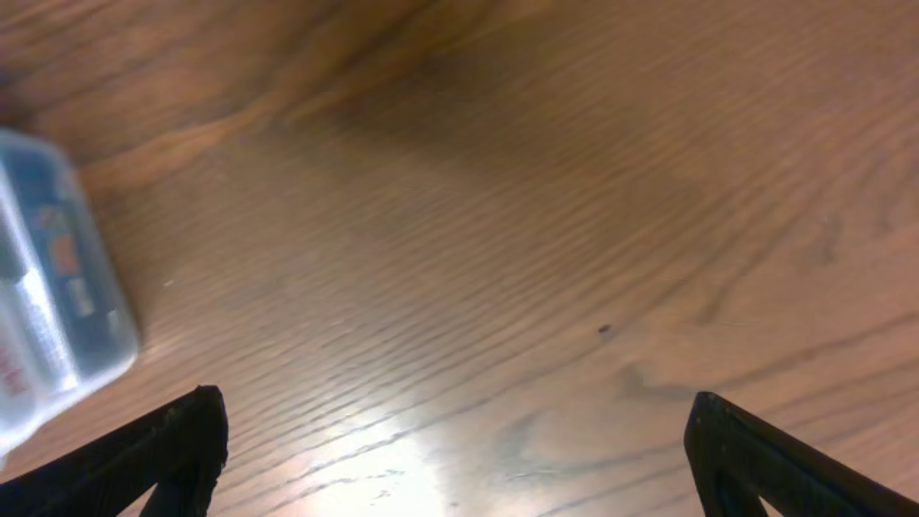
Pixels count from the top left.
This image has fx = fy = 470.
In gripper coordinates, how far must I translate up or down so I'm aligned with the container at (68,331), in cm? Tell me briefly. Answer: Move 3.0 centimetres down.
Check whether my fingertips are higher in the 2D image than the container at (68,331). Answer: No.
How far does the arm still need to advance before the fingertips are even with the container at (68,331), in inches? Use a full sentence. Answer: Along the tool axis, the container at (68,331) sits beyond the tool tip by 3.1 inches.
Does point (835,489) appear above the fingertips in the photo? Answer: No.
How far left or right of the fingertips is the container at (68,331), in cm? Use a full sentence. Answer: The left-right offset of the container at (68,331) with respect to the end effector is 15.2 centimetres left.
